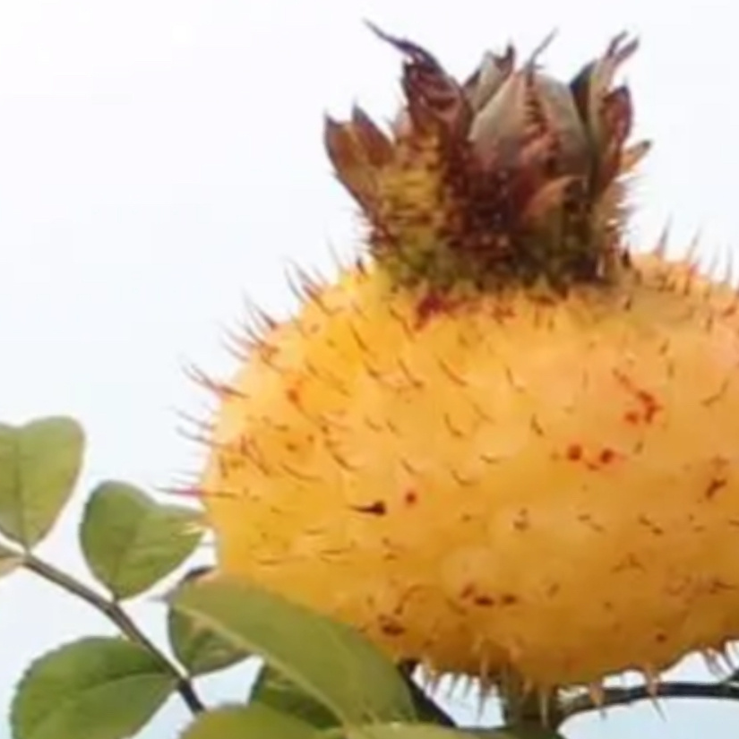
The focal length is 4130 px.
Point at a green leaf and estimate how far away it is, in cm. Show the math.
Position in the image: (302, 649)
Opposite edges: (185, 585), (415, 711)
Span in the image = √((415 − 185)² + (711 − 585)²) = 262 px
Physical span ≈ 1.4 cm
Distance = focal length × physical span / span in the image = 4130 × 1.4 / 262 = 22.1 cm
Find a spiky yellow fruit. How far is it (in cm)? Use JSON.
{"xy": [522, 409], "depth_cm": 22.7}
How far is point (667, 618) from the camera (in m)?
0.231
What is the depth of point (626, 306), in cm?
23.5
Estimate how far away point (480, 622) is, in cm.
22.9
